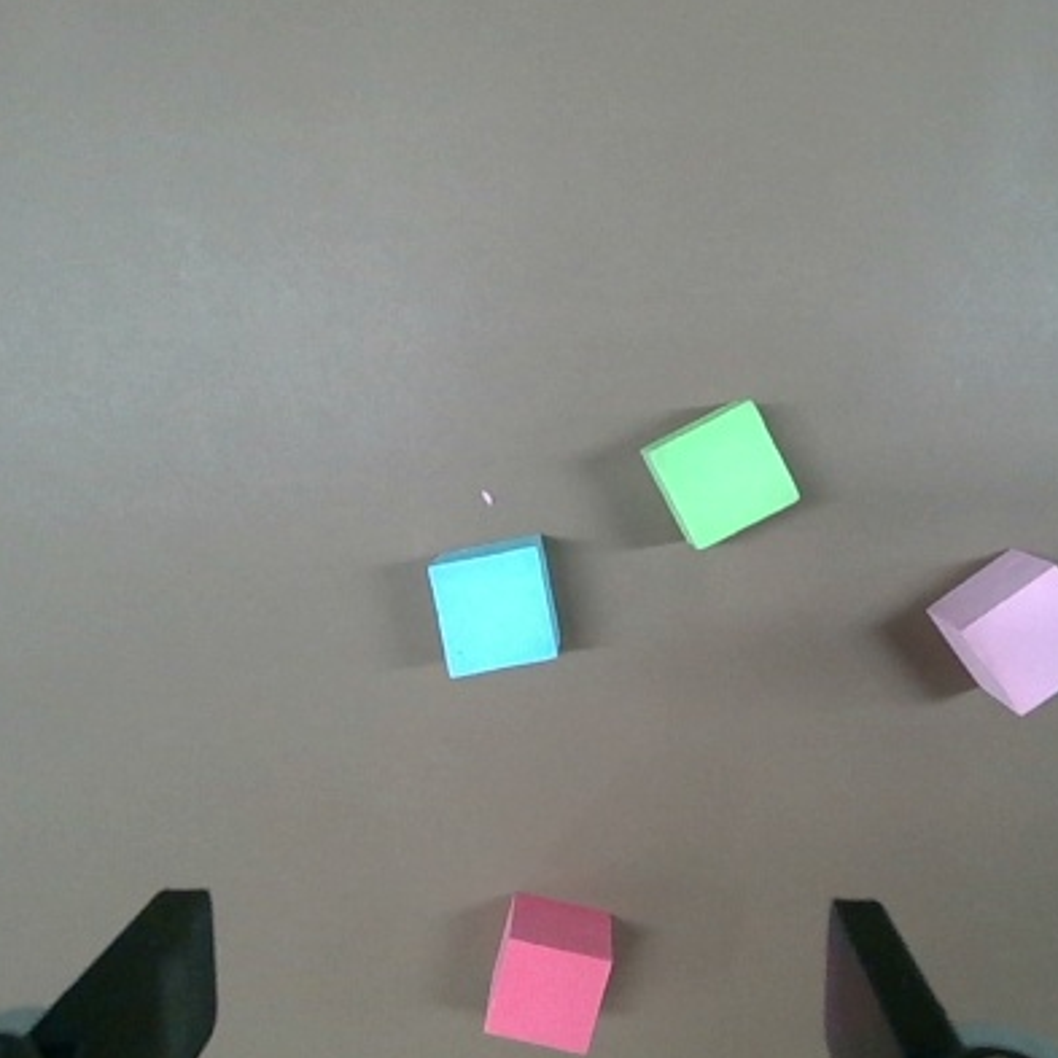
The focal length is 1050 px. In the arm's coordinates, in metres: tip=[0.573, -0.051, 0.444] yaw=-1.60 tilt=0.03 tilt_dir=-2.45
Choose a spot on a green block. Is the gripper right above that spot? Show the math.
Green block: at (720, 472)
Going straight down, the gripper lands at: (556, 581)
Offset right in the image ≈ 0.087 m
Offset up in the image ≈ 0.063 m
Image right, in the arm's axes = (cos(yaw), sin(yaw)) = (cos(-1.60), sin(-1.60)) = (-0.029, -1.000)
Image up, in the arm's axes = (-sin(yaw), cos(yaw)) = (1.000, -0.029)
Move = offset right × image right + offset up × image up = 0.087 × (-0.029, -1.000) + 0.063 × (1.000, -0.029) = (0.060, -0.089) m
Goal = tip + move = (0.573, -0.051) + (0.060, -0.089) = (0.633, -0.140) m
Length of the move = √(0.060² + (-0.089)²) = 0.107 m
Lined up (within 0.02 m)? 0.107 ≥ 0.02, so no
